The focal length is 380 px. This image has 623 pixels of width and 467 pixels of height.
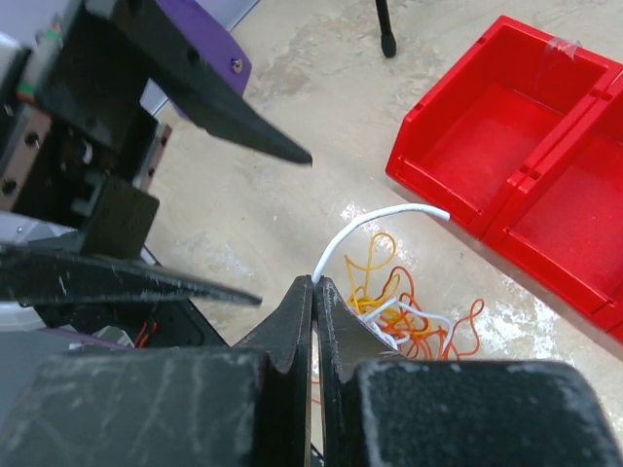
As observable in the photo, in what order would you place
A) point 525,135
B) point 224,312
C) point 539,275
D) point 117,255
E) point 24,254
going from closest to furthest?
point 24,254, point 117,255, point 539,275, point 525,135, point 224,312

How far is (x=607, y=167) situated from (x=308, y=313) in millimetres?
396

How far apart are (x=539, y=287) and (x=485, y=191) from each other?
109 millimetres

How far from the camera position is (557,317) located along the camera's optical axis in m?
0.343

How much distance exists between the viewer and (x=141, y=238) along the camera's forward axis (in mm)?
220

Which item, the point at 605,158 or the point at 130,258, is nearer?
the point at 130,258

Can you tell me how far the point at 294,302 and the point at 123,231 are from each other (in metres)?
0.135

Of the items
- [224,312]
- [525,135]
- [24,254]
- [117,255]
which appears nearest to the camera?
[24,254]

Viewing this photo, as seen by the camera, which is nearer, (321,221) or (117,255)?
(117,255)

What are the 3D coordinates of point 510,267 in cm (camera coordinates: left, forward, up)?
(-18.5, 36.8, -2.7)

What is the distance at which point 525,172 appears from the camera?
0.313 m

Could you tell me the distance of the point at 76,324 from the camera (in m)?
0.381

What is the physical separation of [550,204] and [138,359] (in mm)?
419

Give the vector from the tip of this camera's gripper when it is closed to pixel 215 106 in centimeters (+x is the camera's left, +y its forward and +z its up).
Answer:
(4.8, 3.4, 8.2)

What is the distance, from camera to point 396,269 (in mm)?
401

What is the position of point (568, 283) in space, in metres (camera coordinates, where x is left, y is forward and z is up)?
(-0.206, 0.313, -0.036)

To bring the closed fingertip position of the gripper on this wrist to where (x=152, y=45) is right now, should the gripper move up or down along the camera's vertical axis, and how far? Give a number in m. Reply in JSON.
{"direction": "up", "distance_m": 0.098}

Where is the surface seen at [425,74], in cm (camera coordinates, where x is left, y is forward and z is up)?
(-13.0, 46.4, 20.1)

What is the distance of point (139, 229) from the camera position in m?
0.216

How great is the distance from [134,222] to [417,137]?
0.925 feet

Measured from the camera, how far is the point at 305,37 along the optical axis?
1.787 ft

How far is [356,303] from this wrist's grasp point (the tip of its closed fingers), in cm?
25.6

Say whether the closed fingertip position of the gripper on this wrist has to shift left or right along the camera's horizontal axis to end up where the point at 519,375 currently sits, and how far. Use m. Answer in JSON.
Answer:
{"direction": "right", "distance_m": 0.018}

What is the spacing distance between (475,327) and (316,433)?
0.292m

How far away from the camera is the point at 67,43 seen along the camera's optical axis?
14.0 cm

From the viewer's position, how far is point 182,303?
46.0cm

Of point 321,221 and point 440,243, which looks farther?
point 321,221
